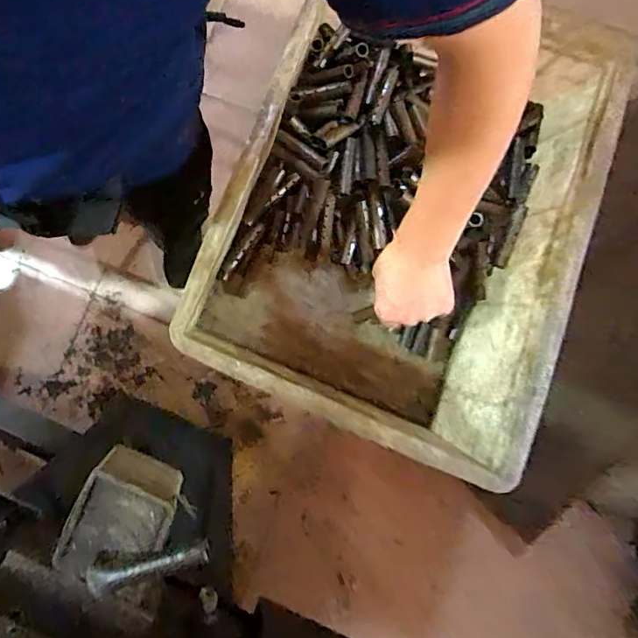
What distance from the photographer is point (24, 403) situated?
3.953ft

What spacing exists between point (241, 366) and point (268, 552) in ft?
3.125

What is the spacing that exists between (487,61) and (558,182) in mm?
326

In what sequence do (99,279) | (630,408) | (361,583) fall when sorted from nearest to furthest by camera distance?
(99,279), (361,583), (630,408)

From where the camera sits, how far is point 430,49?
1.954ft

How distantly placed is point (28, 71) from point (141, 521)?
1.221 ft

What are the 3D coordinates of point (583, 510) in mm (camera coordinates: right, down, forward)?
(618, 429, 1509)

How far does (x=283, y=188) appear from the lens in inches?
23.14

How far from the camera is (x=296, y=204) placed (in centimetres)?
60.1

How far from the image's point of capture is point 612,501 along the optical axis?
1505 millimetres

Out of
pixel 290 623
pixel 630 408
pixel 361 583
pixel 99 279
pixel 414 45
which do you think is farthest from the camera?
pixel 630 408

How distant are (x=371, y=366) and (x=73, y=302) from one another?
0.894 meters

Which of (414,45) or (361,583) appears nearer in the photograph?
(414,45)

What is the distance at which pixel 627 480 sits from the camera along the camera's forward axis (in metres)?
1.558

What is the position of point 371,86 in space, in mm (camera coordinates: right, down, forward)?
(63, -286, 586)

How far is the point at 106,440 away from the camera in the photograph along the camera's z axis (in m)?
1.237

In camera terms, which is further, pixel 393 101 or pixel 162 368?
pixel 162 368

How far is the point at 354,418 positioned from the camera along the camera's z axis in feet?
1.636

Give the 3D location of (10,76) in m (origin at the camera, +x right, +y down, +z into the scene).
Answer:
(-0.162, -0.126, 0.221)

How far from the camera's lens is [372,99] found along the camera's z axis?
58.7 centimetres

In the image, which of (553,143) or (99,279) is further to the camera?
(99,279)

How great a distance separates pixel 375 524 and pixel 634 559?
57.2cm

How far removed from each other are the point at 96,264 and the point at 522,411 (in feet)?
3.476
